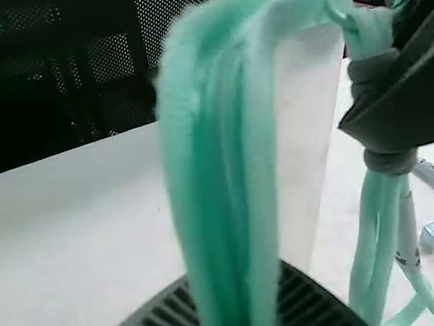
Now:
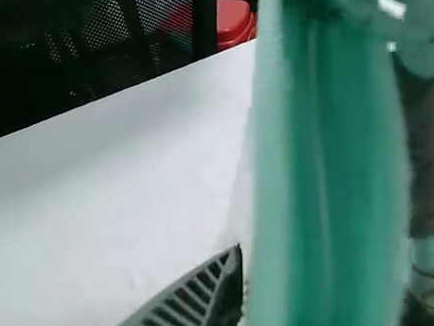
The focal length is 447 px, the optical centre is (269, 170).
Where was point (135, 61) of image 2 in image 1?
[140, 96]
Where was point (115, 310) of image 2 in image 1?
out of view
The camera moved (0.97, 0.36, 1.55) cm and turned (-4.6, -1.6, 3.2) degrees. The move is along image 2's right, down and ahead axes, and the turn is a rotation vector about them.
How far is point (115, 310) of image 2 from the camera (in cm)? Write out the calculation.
In image 1: out of view, so can't triangulate
Depth: about 28.1 cm
